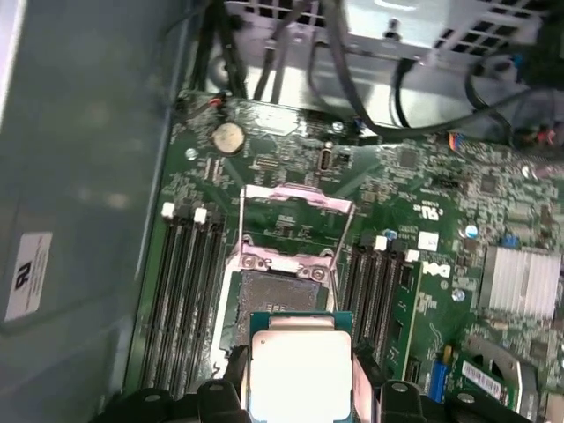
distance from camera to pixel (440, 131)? 23.3cm
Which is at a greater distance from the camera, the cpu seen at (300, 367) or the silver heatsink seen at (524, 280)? The silver heatsink
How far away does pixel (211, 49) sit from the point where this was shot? 25.6cm
